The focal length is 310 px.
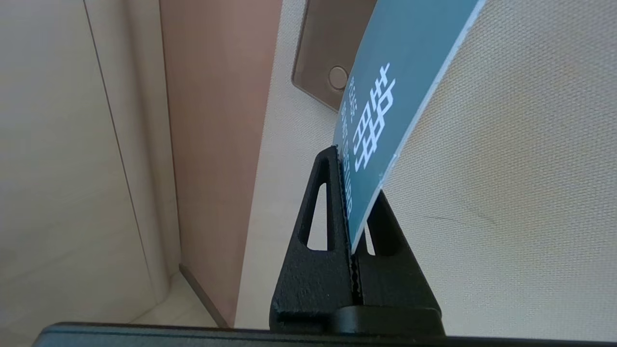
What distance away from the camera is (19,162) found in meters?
0.410

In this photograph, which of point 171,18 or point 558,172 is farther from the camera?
point 171,18

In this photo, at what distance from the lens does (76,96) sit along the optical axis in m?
0.416

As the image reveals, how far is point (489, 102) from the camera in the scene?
150mm

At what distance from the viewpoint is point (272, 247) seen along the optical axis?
0.373 m

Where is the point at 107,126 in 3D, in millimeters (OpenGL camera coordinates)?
(-307, 74, -469)

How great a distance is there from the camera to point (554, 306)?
16.8cm

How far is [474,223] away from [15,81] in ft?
1.625

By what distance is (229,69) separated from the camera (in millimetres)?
401

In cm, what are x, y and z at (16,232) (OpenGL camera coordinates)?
(-43.5, -8.5, -45.8)

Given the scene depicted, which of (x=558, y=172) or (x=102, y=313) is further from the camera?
(x=102, y=313)

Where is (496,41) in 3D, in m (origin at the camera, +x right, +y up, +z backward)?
(0.084, 0.060, -0.138)

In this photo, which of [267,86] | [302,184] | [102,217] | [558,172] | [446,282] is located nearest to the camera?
[558,172]

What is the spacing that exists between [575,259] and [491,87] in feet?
0.310

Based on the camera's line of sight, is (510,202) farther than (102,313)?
No

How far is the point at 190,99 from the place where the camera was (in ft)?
1.669

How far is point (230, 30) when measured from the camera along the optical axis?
369 mm

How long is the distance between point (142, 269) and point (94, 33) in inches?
20.64

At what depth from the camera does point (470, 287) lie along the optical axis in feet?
0.655

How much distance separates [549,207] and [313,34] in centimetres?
16.3

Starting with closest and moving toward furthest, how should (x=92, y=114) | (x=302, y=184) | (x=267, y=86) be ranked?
(x=302, y=184) → (x=267, y=86) → (x=92, y=114)

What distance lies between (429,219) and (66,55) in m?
0.457

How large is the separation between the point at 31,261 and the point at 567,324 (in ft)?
2.242
